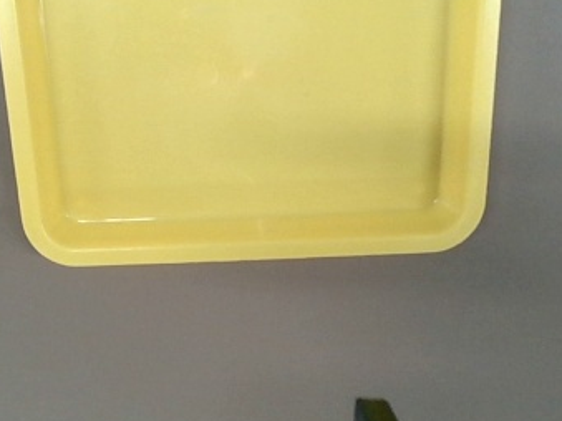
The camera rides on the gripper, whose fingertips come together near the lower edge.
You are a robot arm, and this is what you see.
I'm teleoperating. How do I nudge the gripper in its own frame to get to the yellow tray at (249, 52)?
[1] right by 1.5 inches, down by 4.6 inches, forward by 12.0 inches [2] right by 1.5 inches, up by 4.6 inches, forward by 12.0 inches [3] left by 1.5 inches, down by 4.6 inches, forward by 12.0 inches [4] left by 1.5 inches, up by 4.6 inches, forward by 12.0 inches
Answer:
2
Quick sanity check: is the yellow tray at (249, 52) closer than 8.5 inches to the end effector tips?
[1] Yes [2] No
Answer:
2
